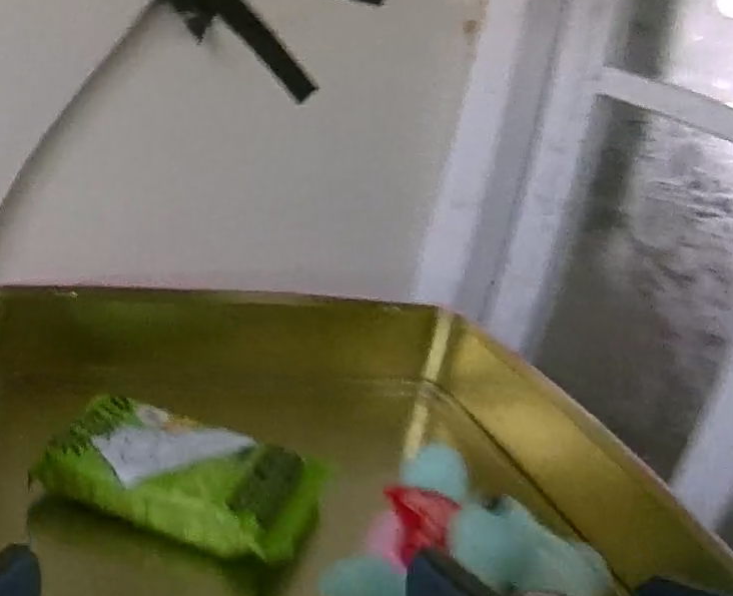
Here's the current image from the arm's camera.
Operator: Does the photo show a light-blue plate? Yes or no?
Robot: No.
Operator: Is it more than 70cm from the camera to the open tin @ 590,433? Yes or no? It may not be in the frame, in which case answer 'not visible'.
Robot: No.
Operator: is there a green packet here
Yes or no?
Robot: Yes.
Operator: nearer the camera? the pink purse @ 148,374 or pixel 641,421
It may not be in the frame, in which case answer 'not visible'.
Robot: not visible
